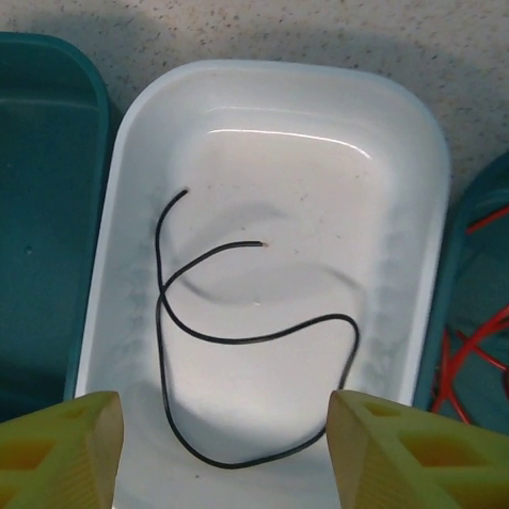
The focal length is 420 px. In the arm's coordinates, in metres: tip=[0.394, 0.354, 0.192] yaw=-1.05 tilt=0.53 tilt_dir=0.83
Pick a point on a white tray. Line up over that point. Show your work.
White tray: pixel (425, 125)
Going straight down, the gripper lands at: (271, 325)
Offset right in the image ≈ 0.075 m
Offset up in the image ≈ 0.099 m
Image right, in the arm's axes = (cos(yaw), sin(yaw)) = (cos(-1.05), sin(-1.05)) = (0.498, -0.867)
Image up, in the arm's axes = (-sin(yaw), cos(yaw)) = (0.867, 0.498)
Move = offset right * image right + offset up * image up = 0.075 * (0.498, -0.867) + 0.099 * (0.867, 0.498) = (0.123, -0.016) m
New position = tip + move = (0.394, 0.354) + (0.123, -0.016) = (0.517, 0.338) m
Length of the move = sqrt(0.123^2 + (-0.016)^2) = 0.124 m
Lined up before the move (within 0.02 m)? 0.124 >= 0.02, so no
